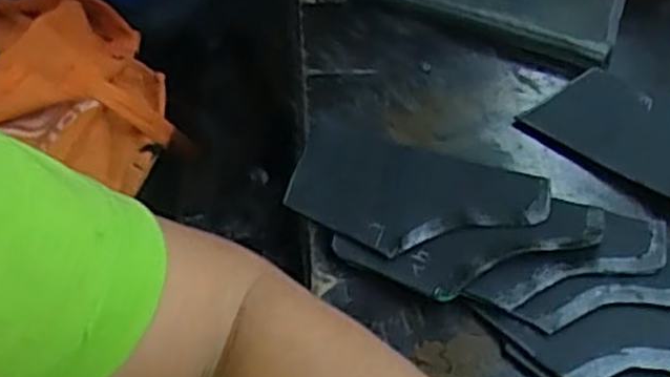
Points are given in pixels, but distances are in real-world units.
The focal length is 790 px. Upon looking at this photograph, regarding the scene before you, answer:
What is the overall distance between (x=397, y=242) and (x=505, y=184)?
0.07 m

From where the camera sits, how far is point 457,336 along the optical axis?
401 mm

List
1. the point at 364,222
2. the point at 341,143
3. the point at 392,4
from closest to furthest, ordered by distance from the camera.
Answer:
the point at 364,222 < the point at 341,143 < the point at 392,4

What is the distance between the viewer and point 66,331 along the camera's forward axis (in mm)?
252

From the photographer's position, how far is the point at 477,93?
52.2cm

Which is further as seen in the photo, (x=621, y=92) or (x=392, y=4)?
(x=392, y=4)

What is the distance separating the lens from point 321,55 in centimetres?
56.6

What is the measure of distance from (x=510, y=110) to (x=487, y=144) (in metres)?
0.03

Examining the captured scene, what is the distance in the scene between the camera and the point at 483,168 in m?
0.46

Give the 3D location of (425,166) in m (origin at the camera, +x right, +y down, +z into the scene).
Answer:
(0.055, -0.013, 0.467)

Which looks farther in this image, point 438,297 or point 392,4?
point 392,4

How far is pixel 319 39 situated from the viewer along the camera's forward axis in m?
0.58

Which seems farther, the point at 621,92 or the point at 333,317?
the point at 621,92

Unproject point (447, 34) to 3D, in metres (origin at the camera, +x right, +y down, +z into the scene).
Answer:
(0.083, -0.113, 0.568)

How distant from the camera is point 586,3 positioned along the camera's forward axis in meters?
0.55

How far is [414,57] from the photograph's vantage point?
0.56m

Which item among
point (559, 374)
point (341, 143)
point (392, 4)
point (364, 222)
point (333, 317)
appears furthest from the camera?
point (392, 4)

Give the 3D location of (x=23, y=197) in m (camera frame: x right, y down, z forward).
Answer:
(-0.090, 0.002, 0.248)

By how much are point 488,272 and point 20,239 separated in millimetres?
237

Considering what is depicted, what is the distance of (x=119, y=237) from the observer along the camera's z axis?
26.8cm

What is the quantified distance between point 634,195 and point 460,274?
12.9cm

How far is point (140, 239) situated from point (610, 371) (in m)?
0.23

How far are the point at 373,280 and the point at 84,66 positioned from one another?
1.477 ft
